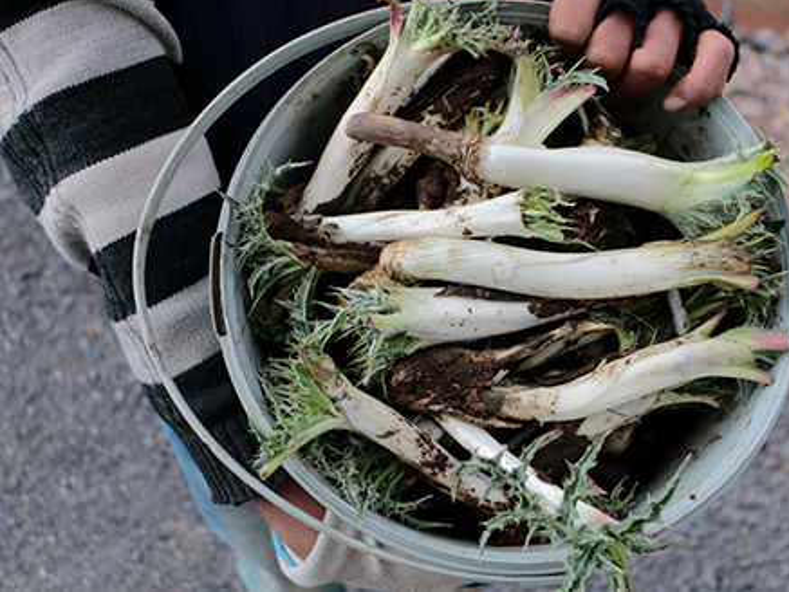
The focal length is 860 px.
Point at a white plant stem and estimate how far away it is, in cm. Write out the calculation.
Location: (571, 268)
Edges: (380, 264), (755, 278)
Span in the image = sqrt((755 - 380)**2 + (278 - 264)**2) = 375 px
Real span ~ 17.3 cm
Depth = focal length * real span / span in the image = 860 * 17.3 / 375 = 39.7 cm
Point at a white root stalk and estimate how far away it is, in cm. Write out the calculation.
Location: (575, 165)
Edges: (347, 129), (766, 168)
Span in the image = sqrt((766 - 347)**2 + (168 - 129)**2) = 421 px
Real span ~ 19.5 cm
Depth = focal length * real span / span in the image = 860 * 19.5 / 421 = 39.8 cm
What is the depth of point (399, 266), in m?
0.392
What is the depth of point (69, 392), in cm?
75.1
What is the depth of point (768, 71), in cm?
101.2
